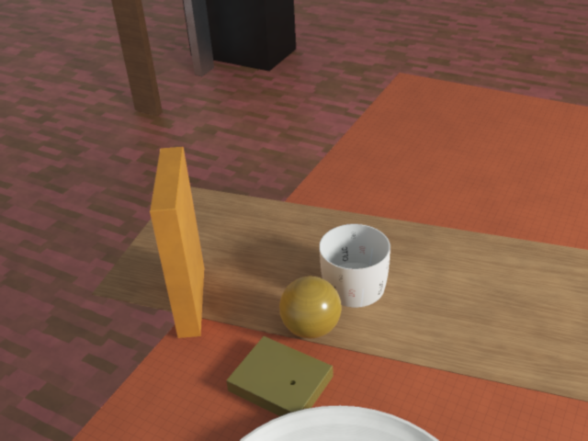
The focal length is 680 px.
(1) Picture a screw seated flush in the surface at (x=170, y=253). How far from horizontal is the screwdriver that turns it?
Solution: about 0°
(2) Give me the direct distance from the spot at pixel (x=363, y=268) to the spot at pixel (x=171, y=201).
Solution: about 24.8 cm
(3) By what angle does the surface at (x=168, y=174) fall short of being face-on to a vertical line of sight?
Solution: about 0°
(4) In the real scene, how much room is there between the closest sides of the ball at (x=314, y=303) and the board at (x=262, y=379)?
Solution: about 1.8 cm
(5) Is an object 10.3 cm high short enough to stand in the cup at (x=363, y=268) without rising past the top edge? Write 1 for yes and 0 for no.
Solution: 0
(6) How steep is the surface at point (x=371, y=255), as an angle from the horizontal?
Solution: about 85°
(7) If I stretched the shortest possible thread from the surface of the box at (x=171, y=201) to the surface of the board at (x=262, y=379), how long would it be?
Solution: about 7.8 cm
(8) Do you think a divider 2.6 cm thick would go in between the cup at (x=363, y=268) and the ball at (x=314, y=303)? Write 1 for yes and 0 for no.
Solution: 0
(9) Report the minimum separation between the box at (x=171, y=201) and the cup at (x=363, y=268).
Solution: about 15.7 cm
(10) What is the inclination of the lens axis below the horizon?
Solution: about 38°
